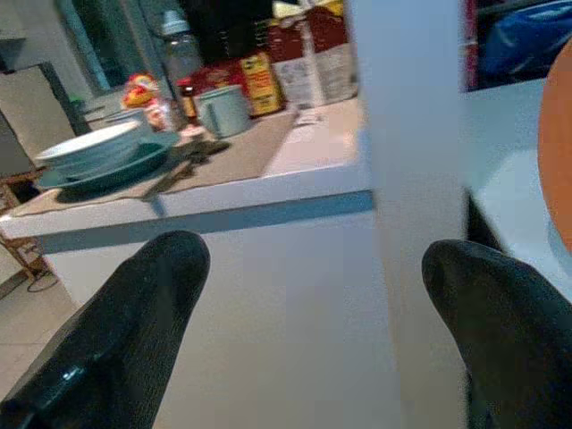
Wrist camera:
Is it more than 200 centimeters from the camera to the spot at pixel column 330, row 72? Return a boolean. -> False
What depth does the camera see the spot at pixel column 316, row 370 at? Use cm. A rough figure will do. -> 59 centimeters
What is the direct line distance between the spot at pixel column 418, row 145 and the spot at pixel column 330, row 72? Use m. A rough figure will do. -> 0.36 meters
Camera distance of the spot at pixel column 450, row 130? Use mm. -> 359 millimeters
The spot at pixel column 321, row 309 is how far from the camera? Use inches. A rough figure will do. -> 20 inches
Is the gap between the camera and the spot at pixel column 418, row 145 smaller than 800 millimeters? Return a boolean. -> True
